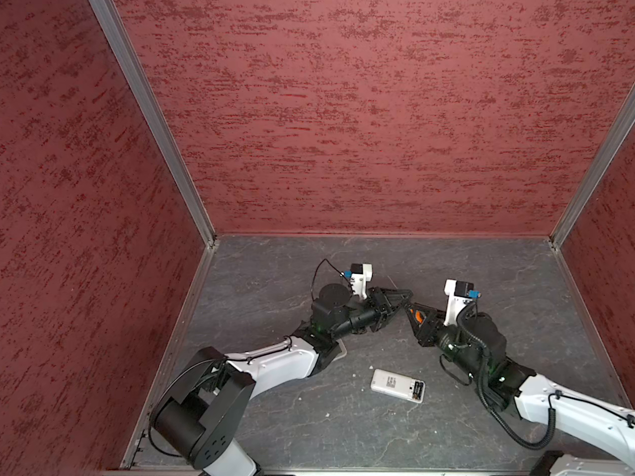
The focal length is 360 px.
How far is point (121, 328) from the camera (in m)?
0.833
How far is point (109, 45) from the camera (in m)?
0.794
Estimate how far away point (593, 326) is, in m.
1.079
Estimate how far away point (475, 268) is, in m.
1.159
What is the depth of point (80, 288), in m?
0.712
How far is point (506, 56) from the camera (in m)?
0.831
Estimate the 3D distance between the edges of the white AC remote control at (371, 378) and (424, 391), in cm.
13.3
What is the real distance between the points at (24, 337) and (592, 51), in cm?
125.6
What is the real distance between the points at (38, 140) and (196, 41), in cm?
39.2
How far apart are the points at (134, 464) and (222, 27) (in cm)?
97.7
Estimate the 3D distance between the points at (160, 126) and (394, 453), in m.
0.992
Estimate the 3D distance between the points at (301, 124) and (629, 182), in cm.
86.6
